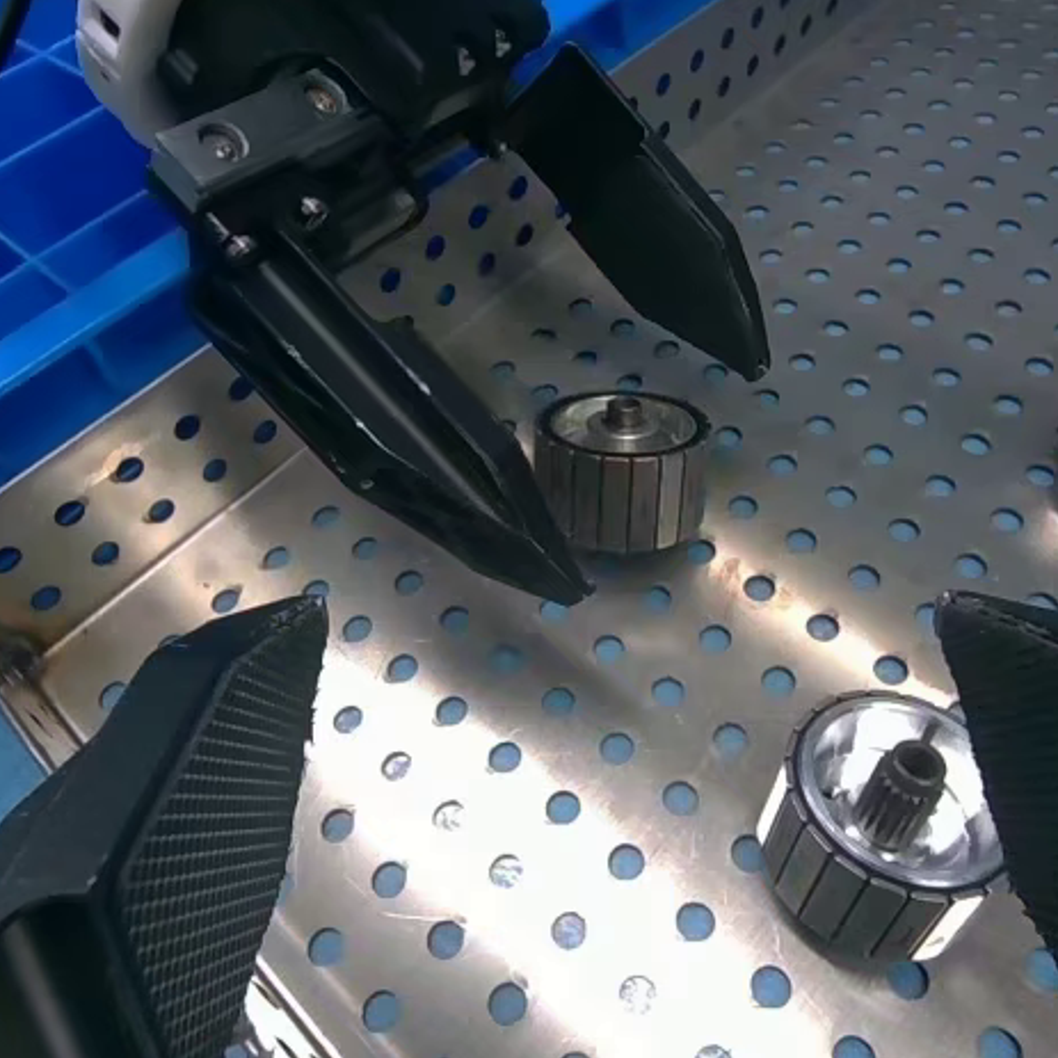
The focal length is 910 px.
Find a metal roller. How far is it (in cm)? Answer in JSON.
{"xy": [620, 455], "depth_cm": 18.0}
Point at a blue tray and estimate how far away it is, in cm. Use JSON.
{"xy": [26, 225], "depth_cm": 26.8}
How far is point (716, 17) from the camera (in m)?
0.277
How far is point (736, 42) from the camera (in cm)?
29.1
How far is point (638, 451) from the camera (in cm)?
18.3
